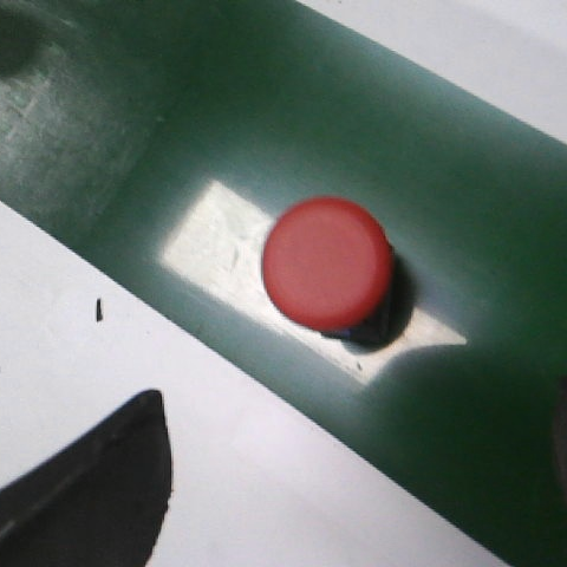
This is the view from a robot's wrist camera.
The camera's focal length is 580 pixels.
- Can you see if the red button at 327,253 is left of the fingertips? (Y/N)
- Y
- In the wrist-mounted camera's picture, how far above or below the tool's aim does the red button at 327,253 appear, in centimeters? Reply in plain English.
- Shift 1.9cm up to line up.
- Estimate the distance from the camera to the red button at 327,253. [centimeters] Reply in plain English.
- It's 16.1cm away.
